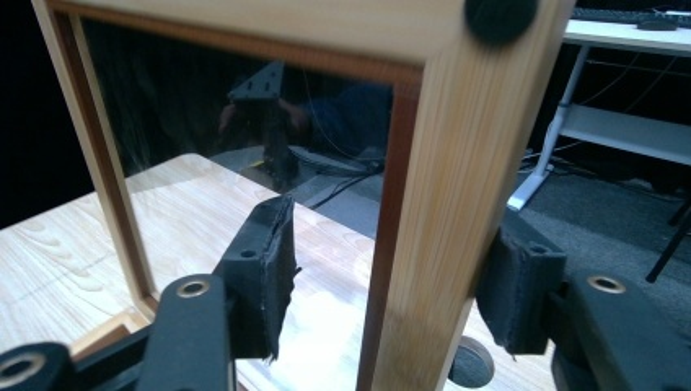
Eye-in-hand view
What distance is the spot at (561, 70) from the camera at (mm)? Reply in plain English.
The camera is 1638 millimetres from the spot at (561, 70).
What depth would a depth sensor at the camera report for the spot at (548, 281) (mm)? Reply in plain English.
69 millimetres or so.
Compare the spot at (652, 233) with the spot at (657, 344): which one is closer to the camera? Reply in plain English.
the spot at (657, 344)
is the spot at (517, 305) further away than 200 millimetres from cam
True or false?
False.
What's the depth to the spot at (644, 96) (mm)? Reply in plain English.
The spot at (644, 96) sits about 1439 millimetres away.
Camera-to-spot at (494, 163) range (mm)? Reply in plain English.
It's 63 millimetres away.
